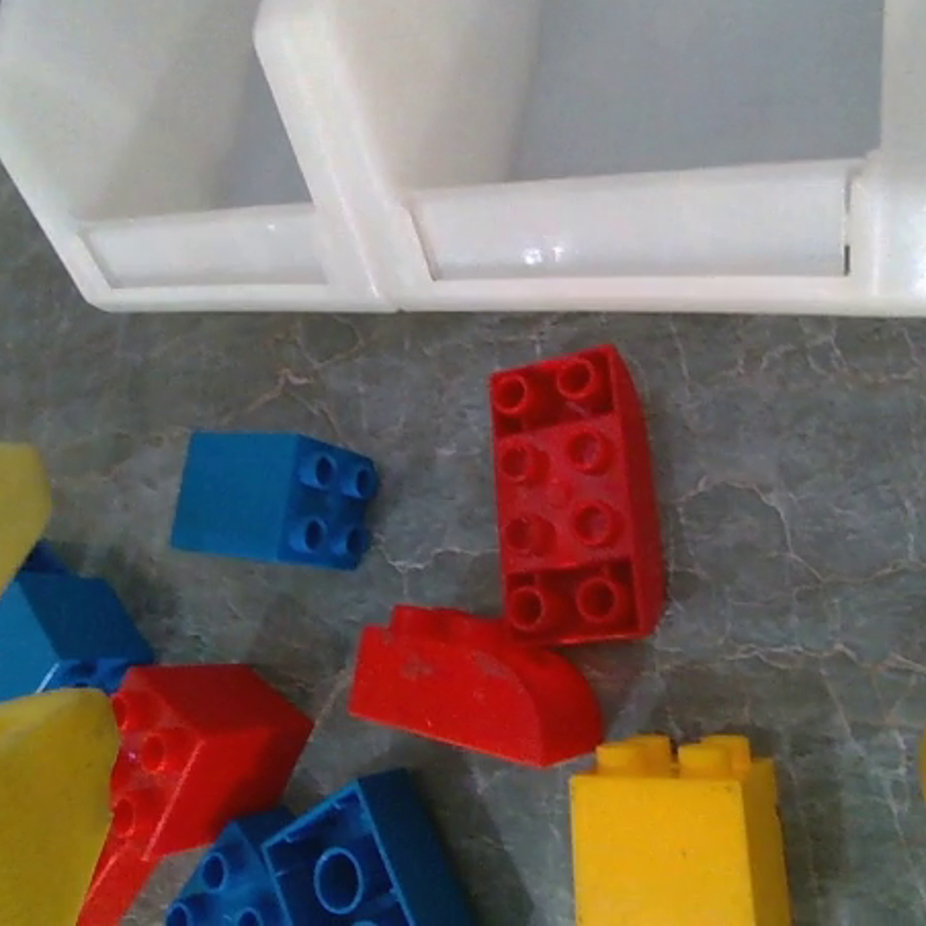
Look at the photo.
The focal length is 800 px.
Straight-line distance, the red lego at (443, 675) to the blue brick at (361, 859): 5 centimetres.
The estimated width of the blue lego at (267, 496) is 3 centimetres.
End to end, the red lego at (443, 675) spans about 5 centimetres.
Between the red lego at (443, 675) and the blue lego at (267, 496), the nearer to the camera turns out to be the red lego.
